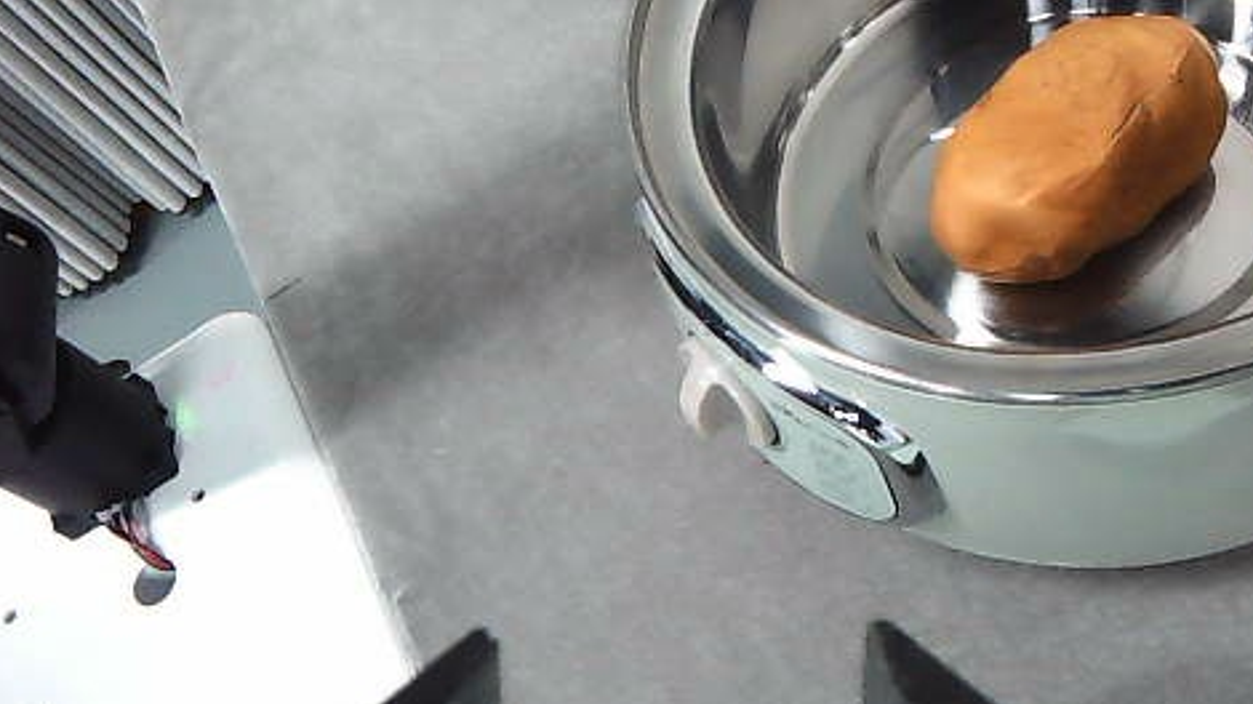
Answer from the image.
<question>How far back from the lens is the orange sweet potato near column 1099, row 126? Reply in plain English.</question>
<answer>Maybe 32.6 centimetres.</answer>
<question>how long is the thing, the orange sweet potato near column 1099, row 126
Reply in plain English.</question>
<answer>Maybe 9.0 centimetres.</answer>
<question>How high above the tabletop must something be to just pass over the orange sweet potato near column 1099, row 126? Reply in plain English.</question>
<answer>Its top is 10.2 centimetres up.</answer>
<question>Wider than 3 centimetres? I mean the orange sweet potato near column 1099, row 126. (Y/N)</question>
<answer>Y.</answer>
